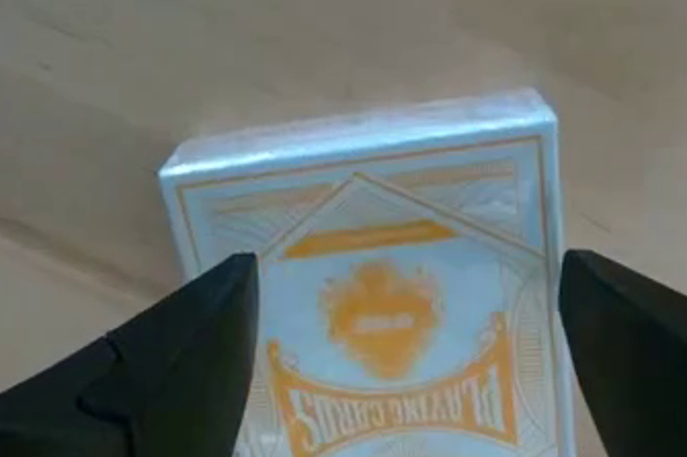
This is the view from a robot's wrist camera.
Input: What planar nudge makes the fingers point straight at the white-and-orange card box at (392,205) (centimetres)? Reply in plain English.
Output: Move the gripper 0.4 centimetres to the left and 1.0 centimetres up.
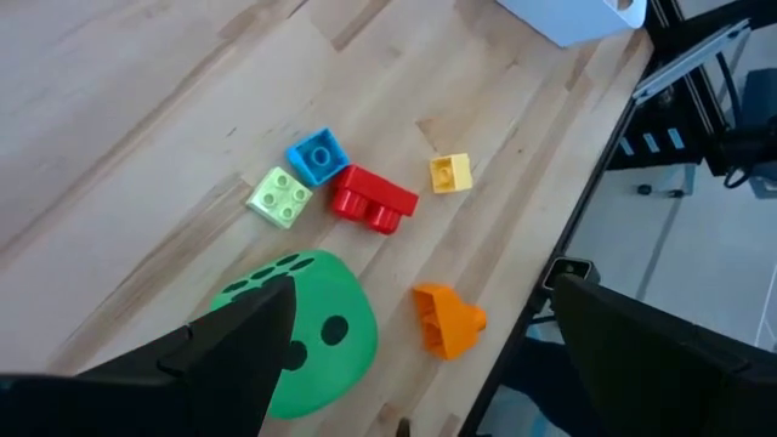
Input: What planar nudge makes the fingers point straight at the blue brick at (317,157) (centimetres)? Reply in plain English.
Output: Move the gripper 6.7 centimetres to the left and 0.0 centimetres up.
